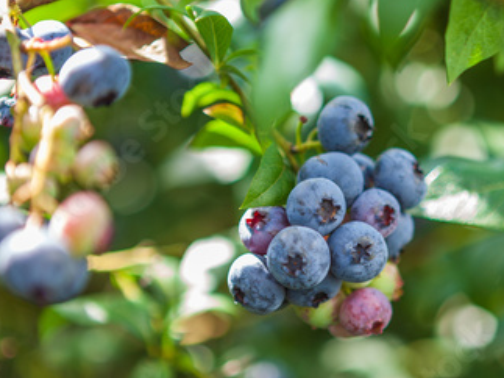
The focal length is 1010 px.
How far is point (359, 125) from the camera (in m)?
0.213
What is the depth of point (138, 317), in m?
0.288
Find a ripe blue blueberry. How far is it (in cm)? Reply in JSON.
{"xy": [39, 267], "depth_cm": 16.7}
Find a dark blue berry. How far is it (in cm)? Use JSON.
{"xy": [298, 258], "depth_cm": 19.4}
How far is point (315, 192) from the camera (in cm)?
19.6
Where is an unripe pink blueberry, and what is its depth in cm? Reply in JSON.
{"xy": [83, 224], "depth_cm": 17.0}
